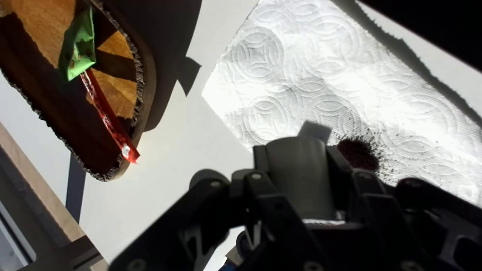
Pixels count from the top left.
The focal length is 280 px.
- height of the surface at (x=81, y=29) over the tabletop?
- Around 39 mm
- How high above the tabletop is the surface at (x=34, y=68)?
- Around 28 mm
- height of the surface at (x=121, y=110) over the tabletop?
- Around 17 mm
